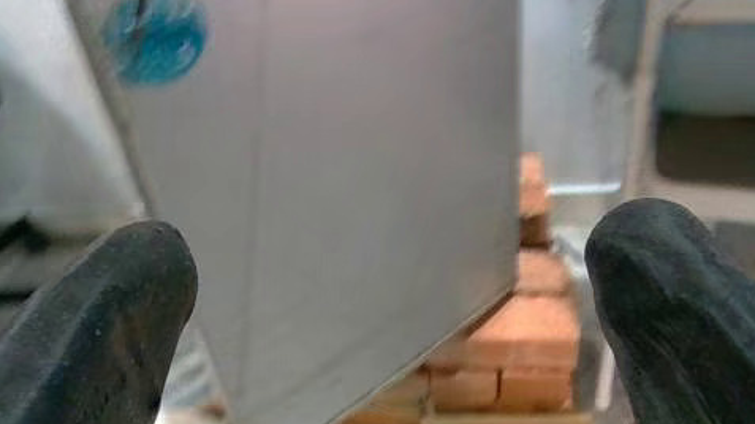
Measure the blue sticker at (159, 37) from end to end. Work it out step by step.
Physical span ≈ 7.1 cm
Edges: (108, 49), (206, 28)
Span in pixels = √((206 − 108)² + (49 − 28)²) = 100 px
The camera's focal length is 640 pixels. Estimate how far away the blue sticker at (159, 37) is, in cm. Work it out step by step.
Distance = focal length × physical span ÷ span in pixels = 640 × 7.1 ÷ 100 = 45.4 cm
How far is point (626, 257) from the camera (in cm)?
8.8
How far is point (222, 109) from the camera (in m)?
0.492
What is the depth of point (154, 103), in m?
0.450
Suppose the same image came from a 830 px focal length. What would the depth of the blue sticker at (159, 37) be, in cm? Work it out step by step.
Distance = focal length × physical span ÷ span in pixels = 830 × 7.1 ÷ 100 = 58.9 cm
